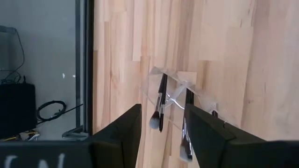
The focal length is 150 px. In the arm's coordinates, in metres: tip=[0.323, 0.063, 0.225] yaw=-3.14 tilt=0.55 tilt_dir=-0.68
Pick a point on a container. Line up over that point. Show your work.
Container: at (177, 91)
Spot straight below the gripper: (203, 93)
Gap right in the image ≈ -0.056 m
Gap up in the image ≈ 0.003 m
Image right, in the arm's axes = (cos(yaw), sin(yaw)) = (cos(-3.14), sin(-3.14)) = (-1.000, -0.002)
Image up, in the arm's axes = (-sin(yaw), cos(yaw)) = (0.002, -1.000)
Move = gap right × image right + gap up × image up = -0.056 × (-1.000, -0.002) + 0.003 × (0.002, -1.000) = (0.056, -0.003) m
New position = tip + move = (0.323, 0.063) + (0.056, -0.003) = (0.379, 0.060) m
Distance to move = √(0.056² + (-0.003)²) = 0.056 m
Lined up already (within 0.02 m)? 0.056 ≥ 0.02, so no
